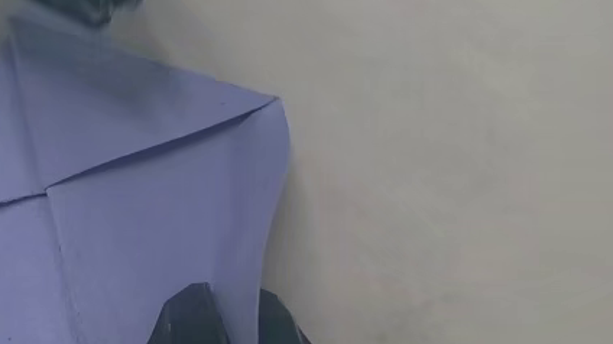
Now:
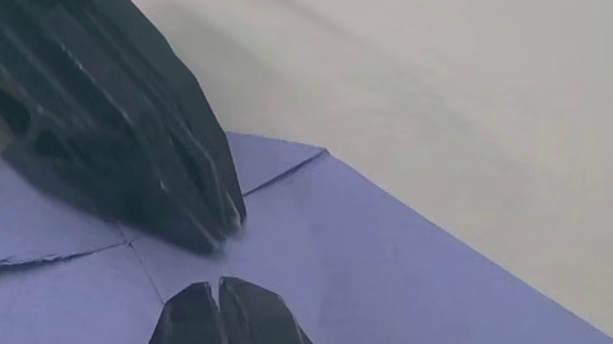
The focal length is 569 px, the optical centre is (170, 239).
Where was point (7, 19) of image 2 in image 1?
moved
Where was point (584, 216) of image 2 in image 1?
[559, 216]
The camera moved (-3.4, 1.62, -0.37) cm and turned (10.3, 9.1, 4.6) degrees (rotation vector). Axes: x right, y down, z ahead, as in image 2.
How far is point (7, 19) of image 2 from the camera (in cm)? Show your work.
Same point in image 1: it moved, so can't triangulate
Depth: about 10.1 cm
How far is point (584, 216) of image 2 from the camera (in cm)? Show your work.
Same point in image 1: (559, 216)
Lens distortion: too large to triangulate
Depth: about 12.6 cm
